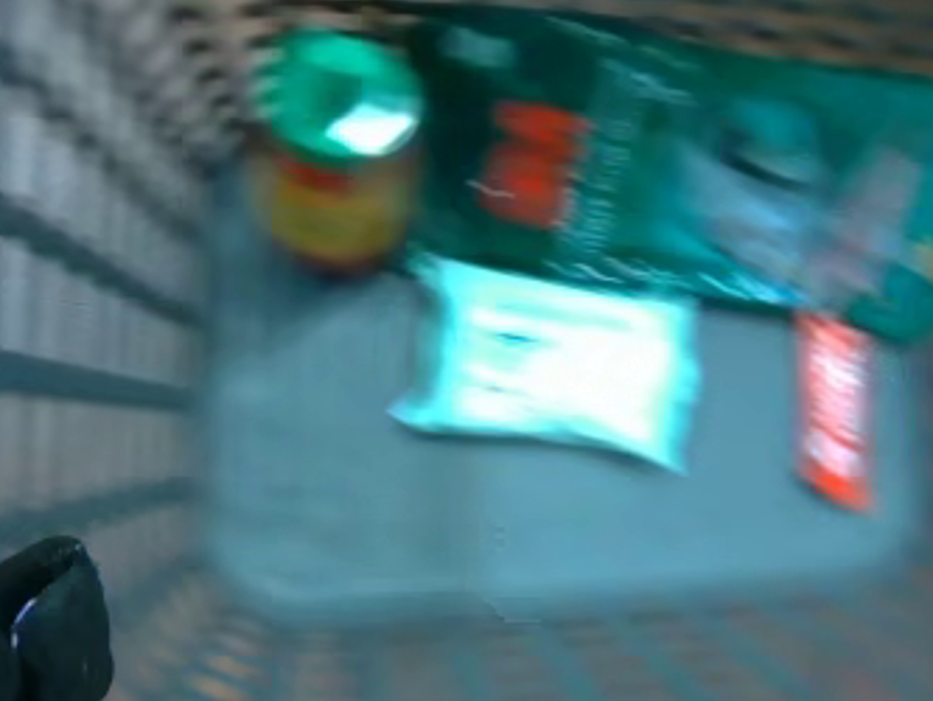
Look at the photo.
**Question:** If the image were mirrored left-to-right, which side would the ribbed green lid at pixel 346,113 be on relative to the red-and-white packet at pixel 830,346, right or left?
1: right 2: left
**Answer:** 1: right

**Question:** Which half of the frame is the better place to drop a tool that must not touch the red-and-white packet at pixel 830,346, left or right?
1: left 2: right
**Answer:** 1: left

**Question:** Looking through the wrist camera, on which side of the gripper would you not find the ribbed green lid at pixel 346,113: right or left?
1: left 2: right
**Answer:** 2: right

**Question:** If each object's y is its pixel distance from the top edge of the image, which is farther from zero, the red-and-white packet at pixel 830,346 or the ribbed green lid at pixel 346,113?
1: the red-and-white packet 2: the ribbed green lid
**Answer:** 1: the red-and-white packet

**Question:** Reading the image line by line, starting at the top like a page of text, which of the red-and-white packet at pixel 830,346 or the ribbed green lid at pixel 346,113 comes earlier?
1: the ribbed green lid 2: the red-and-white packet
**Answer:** 1: the ribbed green lid

